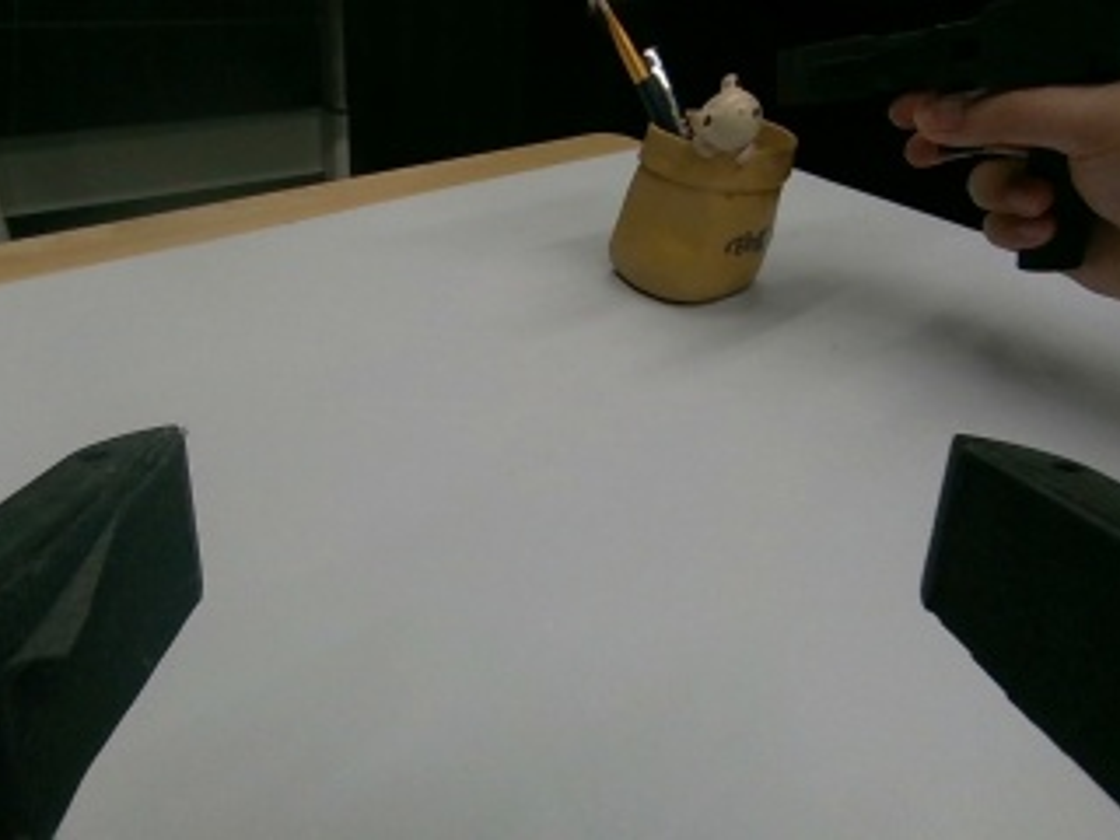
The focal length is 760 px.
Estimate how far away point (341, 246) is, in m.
0.418
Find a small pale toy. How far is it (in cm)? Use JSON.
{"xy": [726, 120], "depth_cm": 32.8}
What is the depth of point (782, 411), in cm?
31.7
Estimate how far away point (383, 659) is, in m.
0.205
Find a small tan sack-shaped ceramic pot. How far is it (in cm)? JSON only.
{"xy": [698, 218], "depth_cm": 36.0}
